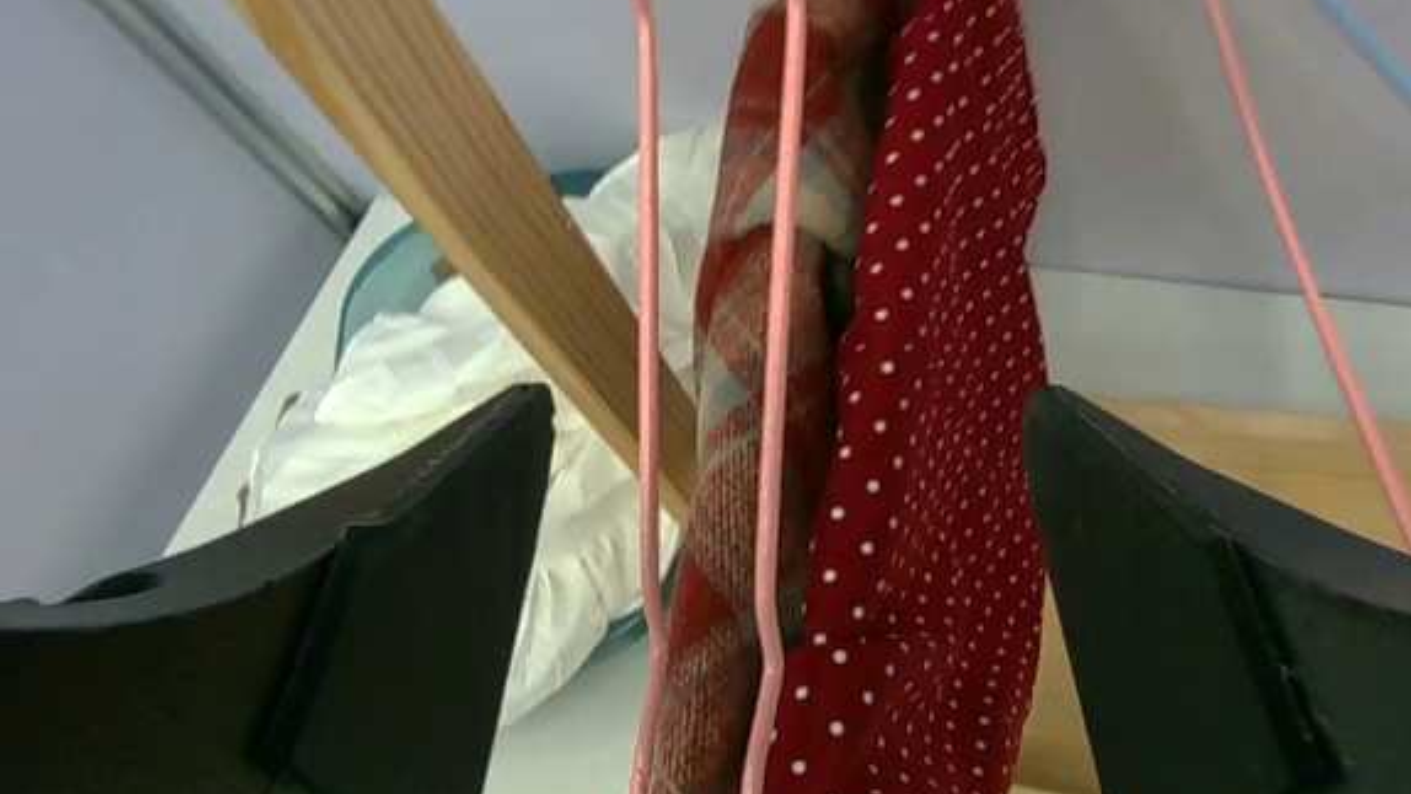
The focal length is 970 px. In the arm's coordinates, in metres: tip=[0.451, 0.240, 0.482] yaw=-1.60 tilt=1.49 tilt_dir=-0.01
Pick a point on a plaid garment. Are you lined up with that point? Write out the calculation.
Plaid garment: pixel (738, 495)
Where the gripper would land if lowered vertically: (894, 616)
Gap right in the picture ≈ -0.035 m
Gap up in the picture ≈ 0.027 m
Picture right, in the arm's axes = (cos(yaw), sin(yaw)) = (cos(-1.60), sin(-1.60)) = (-0.029, -1.000)
Picture up, in the arm's axes = (-sin(yaw), cos(yaw)) = (1.000, -0.029)
Move = gap right · picture right + gap up · picture up = -0.035 · (-0.029, -1.000) + 0.027 · (1.000, -0.029) = (0.028, 0.034) m
Goal = tip + move = (0.451, 0.240) + (0.028, 0.034) = (0.479, 0.274) m
Length of the move = √(0.028² + 0.034²) = 0.044 m
Lined up (within 0.02 m)? 0.044 ≥ 0.02, so no
